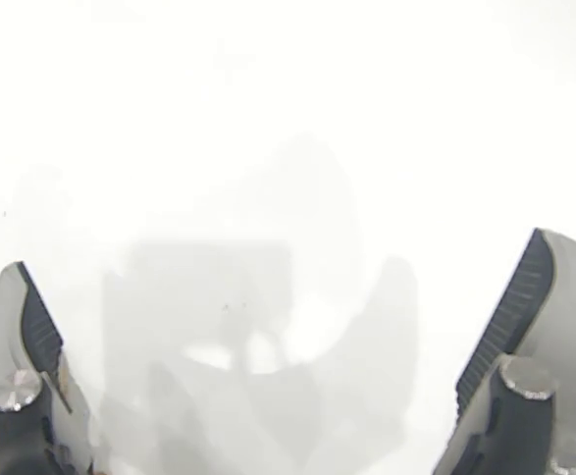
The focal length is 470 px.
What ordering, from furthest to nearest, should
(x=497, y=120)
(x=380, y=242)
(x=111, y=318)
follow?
(x=497, y=120), (x=380, y=242), (x=111, y=318)

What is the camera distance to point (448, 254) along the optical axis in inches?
8.18

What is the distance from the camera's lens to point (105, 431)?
174 millimetres

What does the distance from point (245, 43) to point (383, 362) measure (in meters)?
0.155

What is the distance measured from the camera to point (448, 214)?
21.2 cm

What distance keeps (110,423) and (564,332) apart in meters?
0.157

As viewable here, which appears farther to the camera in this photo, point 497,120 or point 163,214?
point 497,120

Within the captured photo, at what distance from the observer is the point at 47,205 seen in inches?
7.54

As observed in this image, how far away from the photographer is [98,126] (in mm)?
202

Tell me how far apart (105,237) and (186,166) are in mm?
46

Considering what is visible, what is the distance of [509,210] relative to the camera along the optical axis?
0.708ft

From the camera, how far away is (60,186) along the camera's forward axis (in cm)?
19.4

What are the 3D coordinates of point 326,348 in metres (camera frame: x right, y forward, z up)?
(0.017, 0.192, -0.044)

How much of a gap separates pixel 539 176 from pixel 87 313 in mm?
206

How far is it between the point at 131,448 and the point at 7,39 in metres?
0.190

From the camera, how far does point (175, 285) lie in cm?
19.1

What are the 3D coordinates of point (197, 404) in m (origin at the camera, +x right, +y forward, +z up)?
(-0.033, 0.181, -0.065)

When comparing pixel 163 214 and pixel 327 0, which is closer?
pixel 163 214

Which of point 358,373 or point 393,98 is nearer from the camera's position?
point 358,373

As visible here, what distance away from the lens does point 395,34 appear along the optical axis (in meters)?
0.231

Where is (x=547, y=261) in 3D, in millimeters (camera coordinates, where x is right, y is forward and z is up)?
(47, 87, -4)

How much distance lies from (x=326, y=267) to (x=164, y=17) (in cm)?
14.1

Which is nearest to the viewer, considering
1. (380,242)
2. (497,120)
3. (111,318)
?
(111,318)
